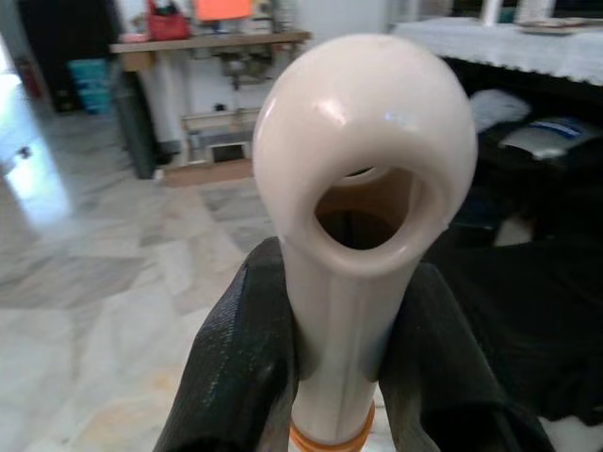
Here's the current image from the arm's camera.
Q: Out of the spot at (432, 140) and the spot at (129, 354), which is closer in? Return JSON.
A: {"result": "spot at (432, 140)"}
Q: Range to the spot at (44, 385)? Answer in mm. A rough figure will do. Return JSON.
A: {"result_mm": 960}
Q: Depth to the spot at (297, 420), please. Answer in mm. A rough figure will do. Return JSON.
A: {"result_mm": 93}
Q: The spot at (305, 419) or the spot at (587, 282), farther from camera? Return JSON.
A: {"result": "spot at (587, 282)"}
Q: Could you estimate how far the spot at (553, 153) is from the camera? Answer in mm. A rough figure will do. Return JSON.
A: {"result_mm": 964}
